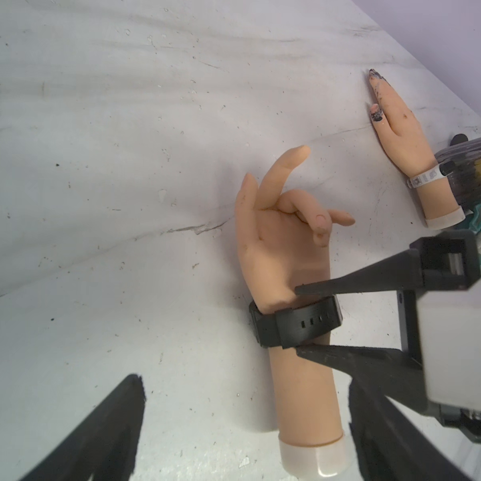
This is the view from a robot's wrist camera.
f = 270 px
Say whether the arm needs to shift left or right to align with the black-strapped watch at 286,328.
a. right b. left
a.
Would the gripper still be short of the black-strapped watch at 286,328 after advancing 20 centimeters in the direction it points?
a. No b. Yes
a.
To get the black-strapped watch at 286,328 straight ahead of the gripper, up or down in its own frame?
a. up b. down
b.
